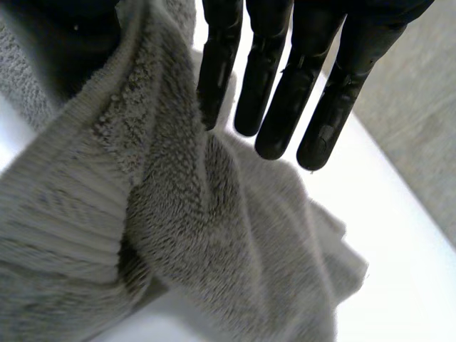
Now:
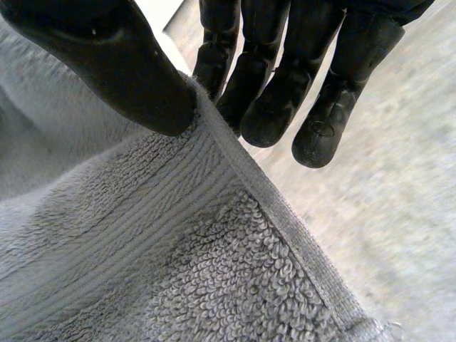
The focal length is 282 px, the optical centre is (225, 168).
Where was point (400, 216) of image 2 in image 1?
out of view
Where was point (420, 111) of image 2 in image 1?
out of view
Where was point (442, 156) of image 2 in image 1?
out of view
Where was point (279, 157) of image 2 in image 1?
[435, 135]
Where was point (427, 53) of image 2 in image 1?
out of view
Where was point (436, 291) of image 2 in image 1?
out of view
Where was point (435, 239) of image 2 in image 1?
out of view
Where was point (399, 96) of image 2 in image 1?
out of view
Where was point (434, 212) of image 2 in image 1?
out of view
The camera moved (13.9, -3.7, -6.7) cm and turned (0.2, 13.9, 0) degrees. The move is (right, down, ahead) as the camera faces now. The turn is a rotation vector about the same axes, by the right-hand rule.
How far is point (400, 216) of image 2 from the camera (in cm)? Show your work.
Match in image 1: out of view, so can't triangulate
Depth by eye ≈ 55.7 cm
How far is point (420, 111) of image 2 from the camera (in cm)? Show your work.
Match in image 1: out of view, so can't triangulate
Depth by eye ≈ 54.0 cm
